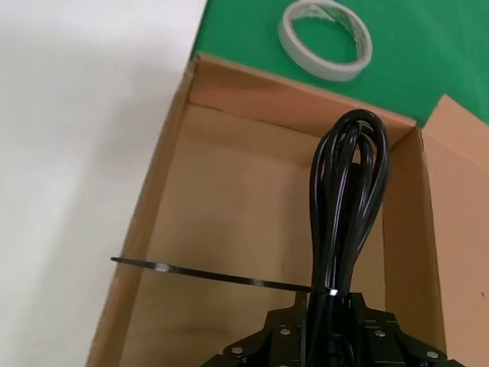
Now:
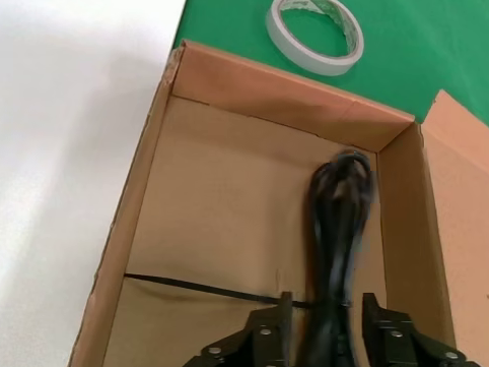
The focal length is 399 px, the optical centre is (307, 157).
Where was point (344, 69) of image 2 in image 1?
[352, 75]
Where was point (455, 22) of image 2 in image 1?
[467, 25]
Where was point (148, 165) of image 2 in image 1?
[166, 166]
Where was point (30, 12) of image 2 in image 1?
[65, 28]
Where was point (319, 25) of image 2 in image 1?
[329, 32]
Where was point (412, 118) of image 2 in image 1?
[413, 123]
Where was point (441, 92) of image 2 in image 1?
[445, 96]
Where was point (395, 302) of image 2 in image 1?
[393, 296]
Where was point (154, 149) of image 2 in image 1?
[172, 152]
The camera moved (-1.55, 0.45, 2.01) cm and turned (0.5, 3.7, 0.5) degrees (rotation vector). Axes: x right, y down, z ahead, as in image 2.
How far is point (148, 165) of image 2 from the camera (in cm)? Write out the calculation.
In image 1: (166, 166)
Lens distortion: small
Corrected for the turn = (166, 166) rotated by (-0.5, -3.7, -0.5) degrees = (136, 171)
Shift in x = 136 - 148 = -12 px
Pixels from centre = 136 - 307 = -171 px
Depth = (focal length * move right - pixels from centre * move ahead) / shift = (399 * (-1.55) - (-171) * 2.01) / (-12) = (-618.45 - (-343.71)) / (-12) = -274.74 / (-12) = 22.9 cm
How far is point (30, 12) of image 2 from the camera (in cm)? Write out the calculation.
In image 1: (65, 28)
Lens distortion: small
Corrected for the turn = (65, 28) rotated by (-0.5, -3.7, -0.5) degrees = (28, 29)
Shift in y = 29 - 12 = 17 px
Pixels from centre = 29 - 157 = -128 px
Depth = (focal length * move down - pixels from centre * move ahead) / shift = (399 * 0.45 - (-128) * 2.01) / 17 = (179.55 - (-257.28)) / 17 = 436.83 / 17 = 25.7 cm
